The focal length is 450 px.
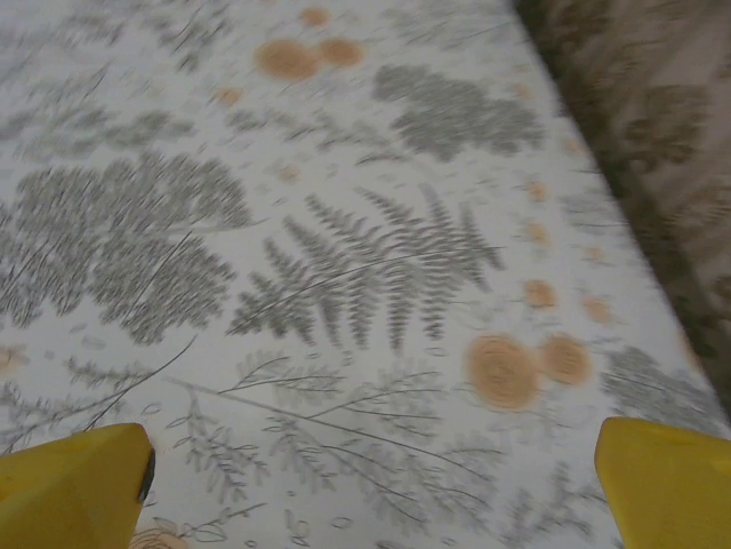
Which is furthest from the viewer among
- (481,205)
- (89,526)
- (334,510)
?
(481,205)

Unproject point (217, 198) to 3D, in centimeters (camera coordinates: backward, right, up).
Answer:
(-23.7, -8.1, 4.0)

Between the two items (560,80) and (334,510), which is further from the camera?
(560,80)

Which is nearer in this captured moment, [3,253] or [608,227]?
[3,253]

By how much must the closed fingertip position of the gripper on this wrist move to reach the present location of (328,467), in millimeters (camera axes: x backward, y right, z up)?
(-99, -19, -48)

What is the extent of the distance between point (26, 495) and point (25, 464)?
0.011 meters

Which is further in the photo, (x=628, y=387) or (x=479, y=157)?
(x=479, y=157)

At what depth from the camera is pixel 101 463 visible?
0.256 ft

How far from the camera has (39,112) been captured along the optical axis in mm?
233

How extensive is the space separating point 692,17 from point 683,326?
21.7cm

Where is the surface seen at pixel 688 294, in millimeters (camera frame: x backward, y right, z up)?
(-323, 234, -15)

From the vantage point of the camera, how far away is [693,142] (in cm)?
31.1

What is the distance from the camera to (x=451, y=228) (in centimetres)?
26.8

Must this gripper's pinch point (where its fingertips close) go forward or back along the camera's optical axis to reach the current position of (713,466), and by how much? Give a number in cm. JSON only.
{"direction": "back", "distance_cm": 2.4}

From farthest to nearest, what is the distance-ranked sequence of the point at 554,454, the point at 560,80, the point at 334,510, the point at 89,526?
1. the point at 560,80
2. the point at 554,454
3. the point at 334,510
4. the point at 89,526

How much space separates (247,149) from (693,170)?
0.305 m

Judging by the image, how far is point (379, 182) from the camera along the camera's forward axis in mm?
270

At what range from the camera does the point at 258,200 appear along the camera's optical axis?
0.243 meters

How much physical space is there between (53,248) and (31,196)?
32mm

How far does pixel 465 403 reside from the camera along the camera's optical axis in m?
0.220

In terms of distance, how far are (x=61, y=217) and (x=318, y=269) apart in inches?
4.94

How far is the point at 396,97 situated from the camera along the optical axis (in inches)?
12.09

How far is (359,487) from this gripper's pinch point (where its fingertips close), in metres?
0.113

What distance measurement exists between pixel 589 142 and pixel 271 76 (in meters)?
0.283

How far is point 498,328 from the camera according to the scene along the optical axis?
0.245m

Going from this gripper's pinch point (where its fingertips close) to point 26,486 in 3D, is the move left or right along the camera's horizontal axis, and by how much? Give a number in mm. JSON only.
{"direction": "left", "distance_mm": 54}

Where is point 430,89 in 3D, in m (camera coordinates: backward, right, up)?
(-0.319, 0.044, 0.132)
